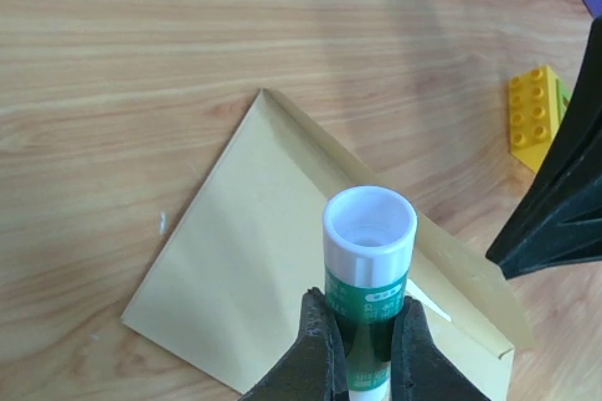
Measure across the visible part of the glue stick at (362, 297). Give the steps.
Actual size ≈ 1.7 cm
Opposite edges: (327, 297), (402, 297)
Size in the image = 402 - 327 = 75 px
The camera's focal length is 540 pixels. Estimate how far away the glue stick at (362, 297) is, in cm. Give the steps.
Depth = focal length * actual size / size in the image = 540 * 1.7 / 75 = 12.2 cm
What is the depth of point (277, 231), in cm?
21.6
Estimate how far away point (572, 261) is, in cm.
25.5
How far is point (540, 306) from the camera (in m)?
0.382
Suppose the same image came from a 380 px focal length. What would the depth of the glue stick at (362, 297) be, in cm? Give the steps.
Depth = focal length * actual size / size in the image = 380 * 1.7 / 75 = 8.6 cm
